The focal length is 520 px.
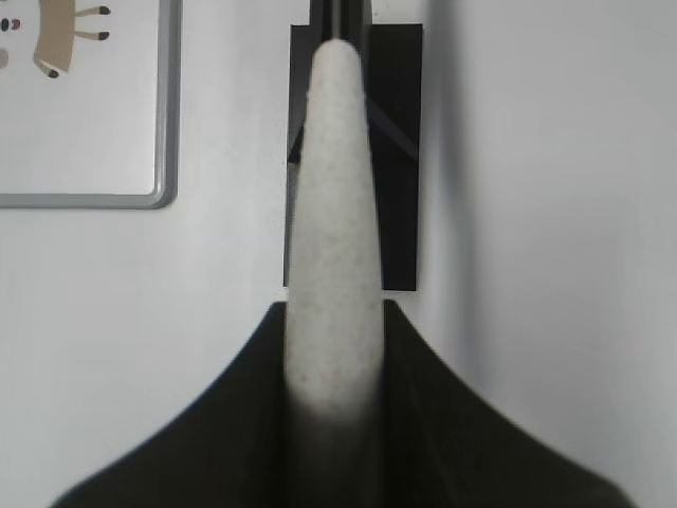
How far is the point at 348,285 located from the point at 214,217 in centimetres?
23.5

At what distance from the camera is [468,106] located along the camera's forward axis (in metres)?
0.305

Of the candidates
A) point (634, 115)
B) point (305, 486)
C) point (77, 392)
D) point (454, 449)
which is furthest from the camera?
point (77, 392)

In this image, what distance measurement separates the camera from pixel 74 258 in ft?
1.061

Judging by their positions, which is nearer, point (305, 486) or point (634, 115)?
point (305, 486)

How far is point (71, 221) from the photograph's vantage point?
32.4cm

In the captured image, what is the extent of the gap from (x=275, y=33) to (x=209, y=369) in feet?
0.682

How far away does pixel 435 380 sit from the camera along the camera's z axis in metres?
0.084

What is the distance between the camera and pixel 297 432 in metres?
0.089

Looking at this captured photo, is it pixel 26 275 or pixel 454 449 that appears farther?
pixel 26 275

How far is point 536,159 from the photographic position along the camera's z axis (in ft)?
0.987

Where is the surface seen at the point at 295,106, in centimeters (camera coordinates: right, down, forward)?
(-2.7, -7.6, 31.0)

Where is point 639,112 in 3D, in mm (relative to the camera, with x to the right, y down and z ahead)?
(169, -69, 296)

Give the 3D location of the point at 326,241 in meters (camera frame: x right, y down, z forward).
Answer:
(-0.003, 0.001, 0.099)

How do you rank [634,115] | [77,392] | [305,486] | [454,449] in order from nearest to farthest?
[454,449] → [305,486] → [634,115] → [77,392]

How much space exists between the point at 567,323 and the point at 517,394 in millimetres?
50

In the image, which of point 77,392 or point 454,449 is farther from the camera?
point 77,392

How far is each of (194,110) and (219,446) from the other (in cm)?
28.3

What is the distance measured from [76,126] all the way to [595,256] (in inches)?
12.48

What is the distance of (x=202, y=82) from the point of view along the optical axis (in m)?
0.320

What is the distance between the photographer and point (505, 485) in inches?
2.28

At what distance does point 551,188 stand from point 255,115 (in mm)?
180

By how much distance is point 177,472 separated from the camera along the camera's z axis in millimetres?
60
